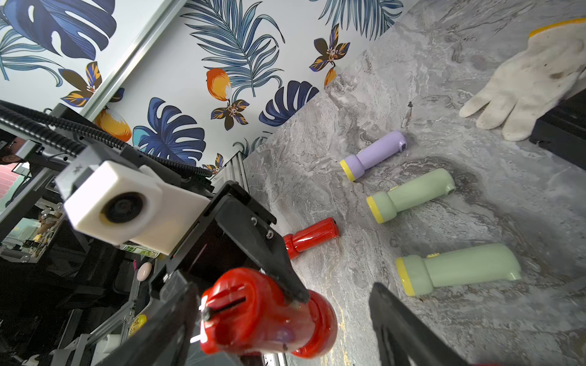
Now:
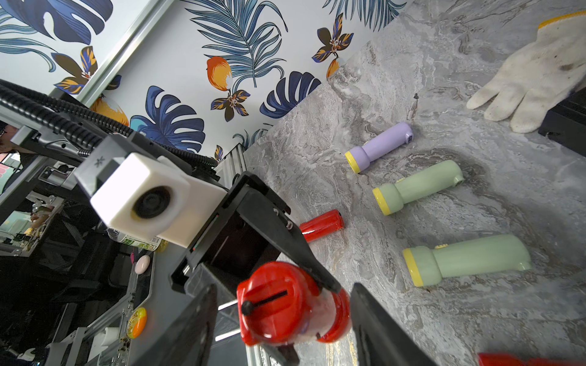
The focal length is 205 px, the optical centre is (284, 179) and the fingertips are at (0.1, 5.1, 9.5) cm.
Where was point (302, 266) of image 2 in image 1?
[269, 274]
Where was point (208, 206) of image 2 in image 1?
[189, 213]
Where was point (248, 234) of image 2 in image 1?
[228, 242]
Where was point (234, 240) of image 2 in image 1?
[213, 248]
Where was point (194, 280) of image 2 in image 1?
[169, 286]
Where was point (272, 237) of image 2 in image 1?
[245, 245]
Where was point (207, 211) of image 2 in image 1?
[189, 218]
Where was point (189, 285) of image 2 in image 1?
[164, 292]
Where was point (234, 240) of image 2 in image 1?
[214, 248]
